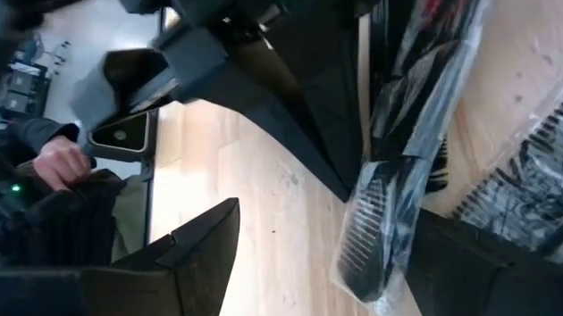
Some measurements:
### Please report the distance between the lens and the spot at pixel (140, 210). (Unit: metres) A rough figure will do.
0.26

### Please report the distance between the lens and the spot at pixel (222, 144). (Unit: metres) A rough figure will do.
0.19

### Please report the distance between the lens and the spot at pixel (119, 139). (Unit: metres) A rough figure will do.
0.24

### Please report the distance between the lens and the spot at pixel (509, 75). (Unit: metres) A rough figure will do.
0.09

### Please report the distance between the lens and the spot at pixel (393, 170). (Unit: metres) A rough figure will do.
0.10

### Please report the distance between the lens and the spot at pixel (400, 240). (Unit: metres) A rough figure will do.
0.09

